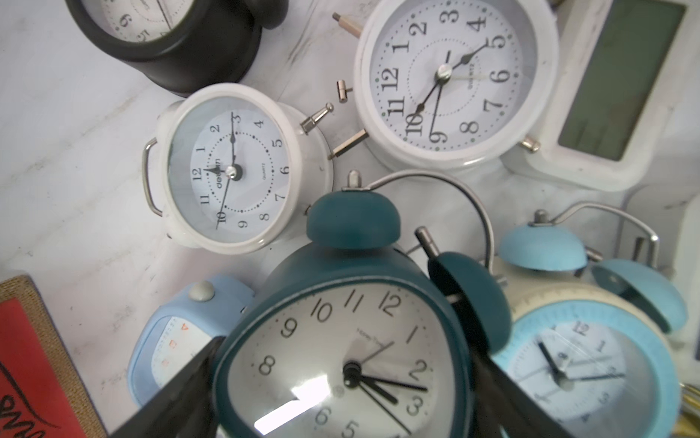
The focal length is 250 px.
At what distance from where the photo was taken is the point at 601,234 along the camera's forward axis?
0.153 m

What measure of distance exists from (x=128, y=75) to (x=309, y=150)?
15.1cm

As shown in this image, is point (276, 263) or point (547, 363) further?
point (276, 263)

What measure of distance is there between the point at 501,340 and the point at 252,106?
4.94 inches

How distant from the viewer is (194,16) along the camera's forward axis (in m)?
0.111

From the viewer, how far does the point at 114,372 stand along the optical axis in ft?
0.647

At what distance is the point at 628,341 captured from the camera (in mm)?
112

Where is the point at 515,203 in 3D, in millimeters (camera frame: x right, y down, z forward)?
(98, -9, 155)

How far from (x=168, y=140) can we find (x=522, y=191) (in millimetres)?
194

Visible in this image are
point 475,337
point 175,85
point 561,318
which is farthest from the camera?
point 175,85

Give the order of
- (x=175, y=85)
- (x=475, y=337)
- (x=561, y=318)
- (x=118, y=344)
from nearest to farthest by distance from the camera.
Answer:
1. (x=475, y=337)
2. (x=561, y=318)
3. (x=175, y=85)
4. (x=118, y=344)

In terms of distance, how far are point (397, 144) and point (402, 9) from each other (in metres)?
0.054

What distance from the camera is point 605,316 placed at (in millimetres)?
105

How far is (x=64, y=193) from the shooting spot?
0.180 metres

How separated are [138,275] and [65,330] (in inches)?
3.32

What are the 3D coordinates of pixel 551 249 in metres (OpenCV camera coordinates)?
(0.089, 0.012, 0.115)

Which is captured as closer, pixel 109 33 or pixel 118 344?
pixel 109 33

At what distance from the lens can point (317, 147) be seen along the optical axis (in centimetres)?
13.5

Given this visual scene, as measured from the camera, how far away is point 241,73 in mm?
153

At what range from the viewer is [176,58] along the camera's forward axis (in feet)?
0.394

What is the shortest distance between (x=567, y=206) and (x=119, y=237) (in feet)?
0.988

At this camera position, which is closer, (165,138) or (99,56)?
(165,138)

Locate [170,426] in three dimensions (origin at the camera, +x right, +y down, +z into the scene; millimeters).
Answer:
(-50, 53, 70)
